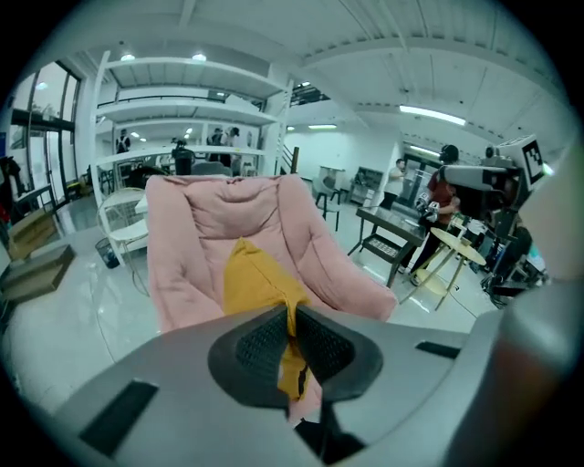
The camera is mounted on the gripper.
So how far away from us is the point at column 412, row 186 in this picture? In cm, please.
The point at column 412, row 186 sits about 468.9 centimeters away.

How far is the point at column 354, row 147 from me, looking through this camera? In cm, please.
About 414.5 centimeters.

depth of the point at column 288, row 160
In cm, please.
The depth is 512.3 centimeters.

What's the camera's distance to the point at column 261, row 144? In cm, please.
Maybe 192.6 centimeters.

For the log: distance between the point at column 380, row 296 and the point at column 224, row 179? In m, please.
Just about 0.715 meters.

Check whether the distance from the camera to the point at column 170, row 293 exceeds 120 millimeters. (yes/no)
Yes

